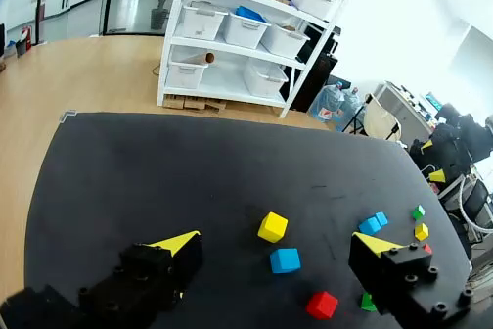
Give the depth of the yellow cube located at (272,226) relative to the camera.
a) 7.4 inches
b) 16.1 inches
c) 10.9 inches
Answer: c
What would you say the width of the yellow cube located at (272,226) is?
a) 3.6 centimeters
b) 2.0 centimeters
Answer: a
